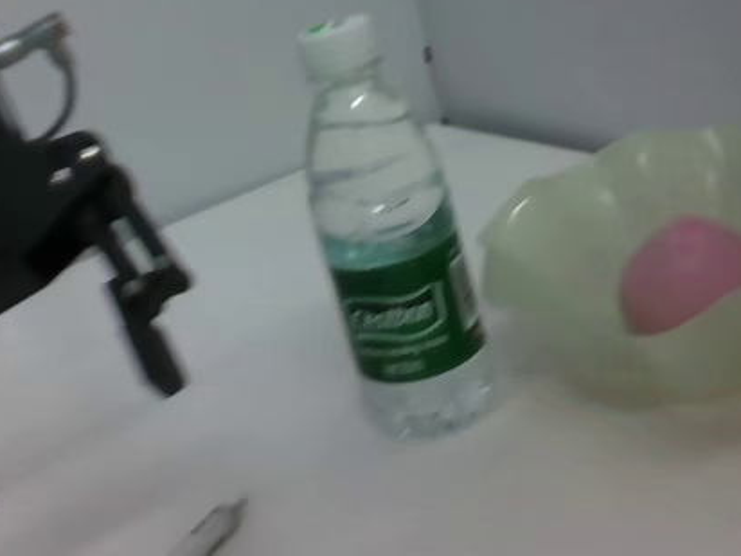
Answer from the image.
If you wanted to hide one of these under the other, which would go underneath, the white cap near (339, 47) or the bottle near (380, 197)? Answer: the white cap
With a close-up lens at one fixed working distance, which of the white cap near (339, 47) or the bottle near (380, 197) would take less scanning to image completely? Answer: the white cap
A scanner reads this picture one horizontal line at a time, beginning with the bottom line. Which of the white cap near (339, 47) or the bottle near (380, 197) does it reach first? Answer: the bottle
